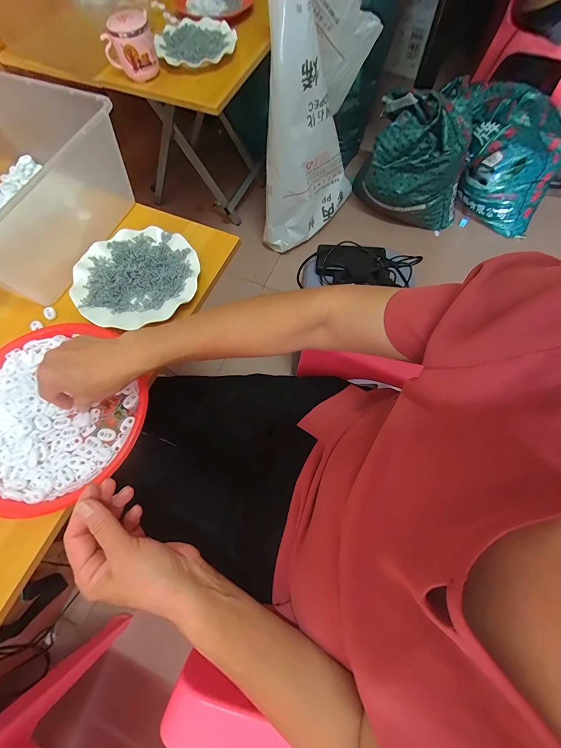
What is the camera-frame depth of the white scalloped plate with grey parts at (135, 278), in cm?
46.0
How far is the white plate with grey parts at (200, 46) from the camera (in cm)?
70.3
